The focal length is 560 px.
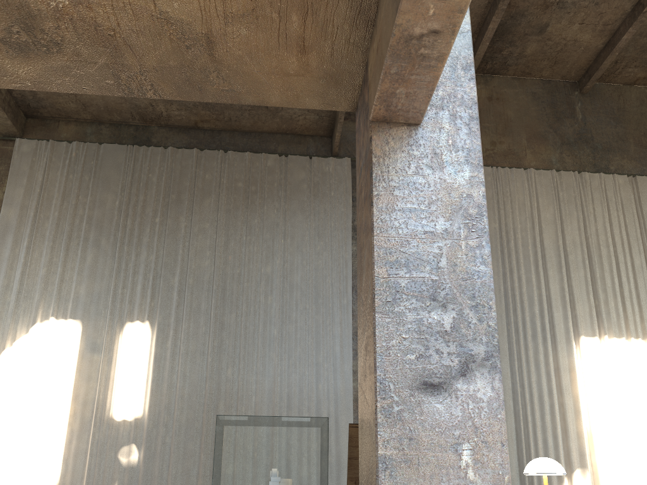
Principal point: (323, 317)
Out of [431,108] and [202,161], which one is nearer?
[431,108]

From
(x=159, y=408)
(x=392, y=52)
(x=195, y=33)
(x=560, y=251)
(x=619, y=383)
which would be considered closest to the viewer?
(x=392, y=52)

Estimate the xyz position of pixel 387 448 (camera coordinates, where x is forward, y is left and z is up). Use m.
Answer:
(2.93, -0.34, -0.69)

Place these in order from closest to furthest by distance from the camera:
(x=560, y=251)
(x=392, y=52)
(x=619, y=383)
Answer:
(x=392, y=52) < (x=619, y=383) < (x=560, y=251)

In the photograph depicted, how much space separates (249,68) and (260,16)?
1.50ft

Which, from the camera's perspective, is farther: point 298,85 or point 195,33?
point 298,85

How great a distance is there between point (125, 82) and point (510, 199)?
1109 centimetres

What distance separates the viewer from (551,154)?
13986 millimetres

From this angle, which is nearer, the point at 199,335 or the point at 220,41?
the point at 220,41

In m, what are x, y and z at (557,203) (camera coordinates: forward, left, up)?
(13.37, -5.64, 2.76)

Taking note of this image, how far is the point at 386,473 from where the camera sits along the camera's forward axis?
2.89m

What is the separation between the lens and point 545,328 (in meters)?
12.3

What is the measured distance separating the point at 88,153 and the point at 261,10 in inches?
421

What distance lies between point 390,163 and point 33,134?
1226 cm

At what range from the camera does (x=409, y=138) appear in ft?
11.6

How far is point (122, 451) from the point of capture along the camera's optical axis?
1078cm

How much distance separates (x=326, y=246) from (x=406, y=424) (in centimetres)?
974

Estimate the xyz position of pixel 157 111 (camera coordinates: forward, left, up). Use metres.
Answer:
(12.72, 3.80, 4.72)

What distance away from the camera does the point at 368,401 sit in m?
3.21

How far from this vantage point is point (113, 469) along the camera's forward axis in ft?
35.1

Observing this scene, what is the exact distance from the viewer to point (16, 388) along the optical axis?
36.1 ft

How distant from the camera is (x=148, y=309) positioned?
38.2ft

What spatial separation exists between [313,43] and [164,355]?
8.85m
